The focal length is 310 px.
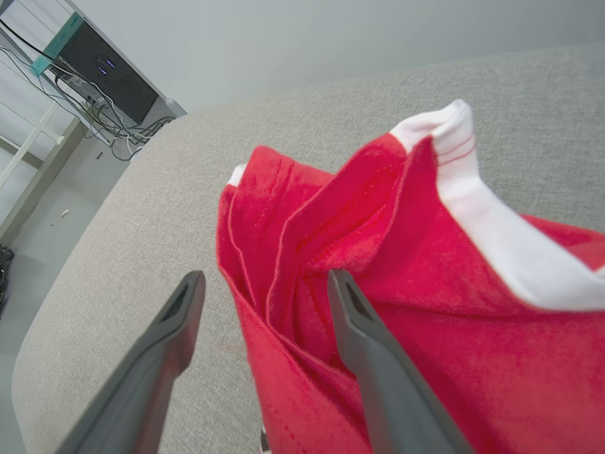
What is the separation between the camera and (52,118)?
1883mm

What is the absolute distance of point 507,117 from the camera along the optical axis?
203mm

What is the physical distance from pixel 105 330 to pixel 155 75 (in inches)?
28.78

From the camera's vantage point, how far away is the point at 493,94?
217mm

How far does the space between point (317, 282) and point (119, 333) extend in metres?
0.206

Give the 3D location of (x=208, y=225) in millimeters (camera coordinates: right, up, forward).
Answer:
(-81, 2, 263)

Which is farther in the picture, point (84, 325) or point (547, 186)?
point (84, 325)

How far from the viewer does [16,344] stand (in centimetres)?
111.6

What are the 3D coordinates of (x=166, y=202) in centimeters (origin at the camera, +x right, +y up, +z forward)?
(-14.7, 2.7, 32.2)

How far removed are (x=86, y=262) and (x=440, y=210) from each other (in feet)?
1.282

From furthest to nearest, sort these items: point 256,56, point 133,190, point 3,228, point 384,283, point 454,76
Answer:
point 3,228 > point 256,56 > point 133,190 > point 454,76 > point 384,283

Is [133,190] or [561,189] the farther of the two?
[133,190]

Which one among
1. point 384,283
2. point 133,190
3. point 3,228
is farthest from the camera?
point 3,228

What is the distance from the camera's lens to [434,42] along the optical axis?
515 millimetres

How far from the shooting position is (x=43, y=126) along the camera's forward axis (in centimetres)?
183.0

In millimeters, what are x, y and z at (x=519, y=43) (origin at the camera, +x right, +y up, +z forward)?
(295, 251, 468)

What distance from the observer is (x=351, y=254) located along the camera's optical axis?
14.6 cm

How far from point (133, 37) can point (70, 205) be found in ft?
4.062

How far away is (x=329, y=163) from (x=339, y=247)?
102 millimetres

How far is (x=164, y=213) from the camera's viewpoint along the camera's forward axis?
31.1cm

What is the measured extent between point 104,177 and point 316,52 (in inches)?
51.68

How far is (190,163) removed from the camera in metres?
0.344

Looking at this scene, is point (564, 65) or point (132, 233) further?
point (132, 233)
